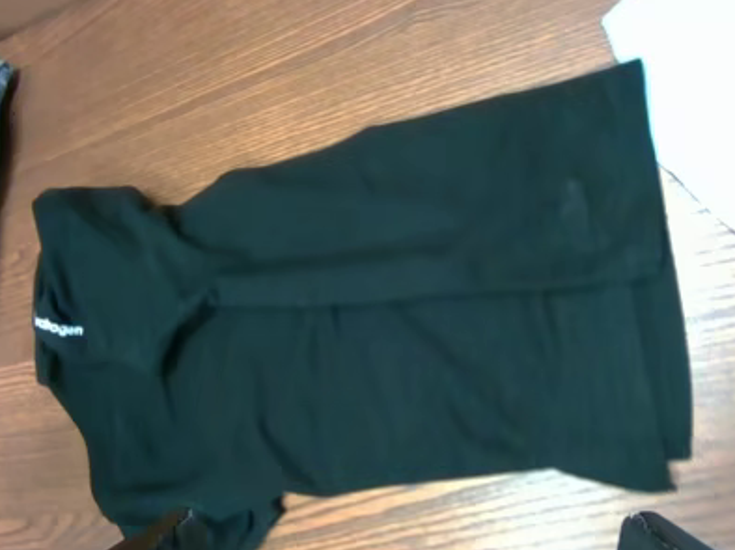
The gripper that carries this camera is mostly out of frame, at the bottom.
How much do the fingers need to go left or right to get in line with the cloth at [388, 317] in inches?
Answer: 0.8 in to the left
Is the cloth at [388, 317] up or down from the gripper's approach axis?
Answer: down
